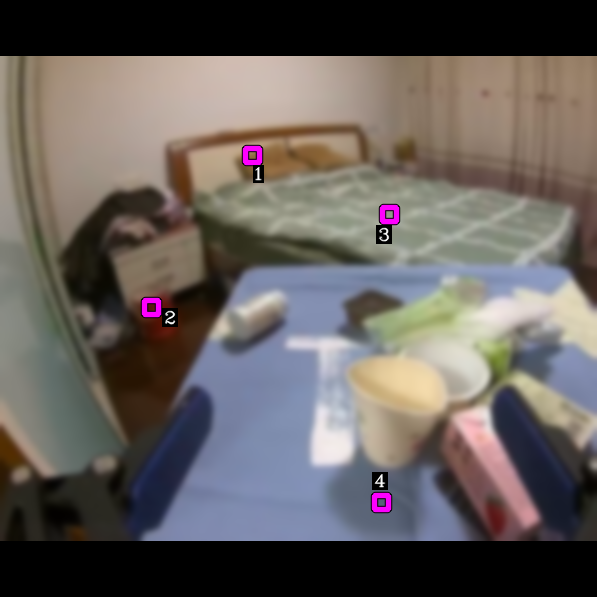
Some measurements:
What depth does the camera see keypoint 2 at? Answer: 5.8 ft
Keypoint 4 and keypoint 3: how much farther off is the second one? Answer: 4.6 ft
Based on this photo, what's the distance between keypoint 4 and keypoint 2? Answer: 5.8 ft
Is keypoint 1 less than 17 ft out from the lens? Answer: yep
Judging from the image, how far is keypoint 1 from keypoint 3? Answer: 4.1 ft
